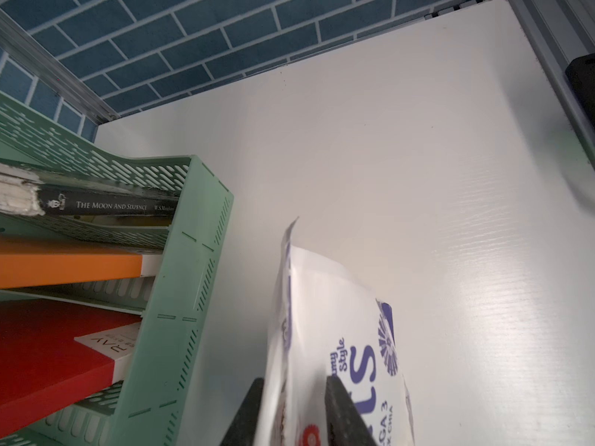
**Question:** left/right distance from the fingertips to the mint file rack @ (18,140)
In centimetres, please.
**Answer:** 30.9 cm left

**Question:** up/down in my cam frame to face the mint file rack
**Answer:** Up

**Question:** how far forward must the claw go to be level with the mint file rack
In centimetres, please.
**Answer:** 23.4 cm

